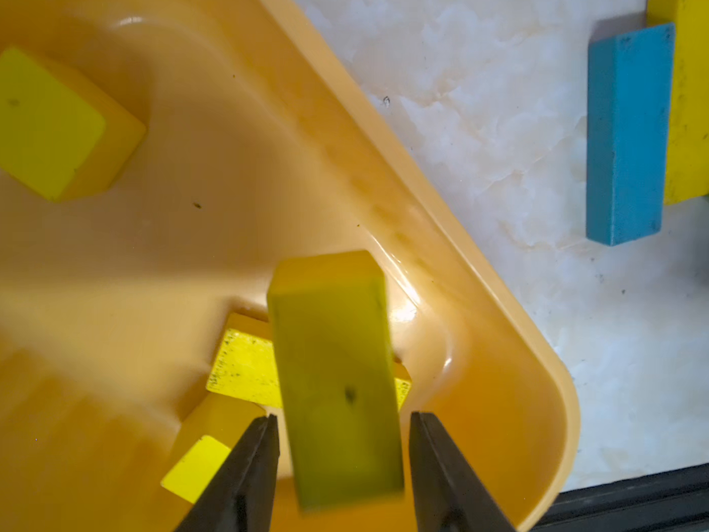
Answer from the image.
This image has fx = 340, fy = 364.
A vertical partition drawn in the image halfway between the yellow cube near (213,428) and the yellow building block near (41,120) splits the picture in two. Which part holds the yellow cube near (213,428): right or left?
A: left
B: right
Answer:
B
Is the statement 'the yellow building block near (41,120) is to the right of the gripper, as the camera sees it' false or true?
A: false
B: true
Answer:
A
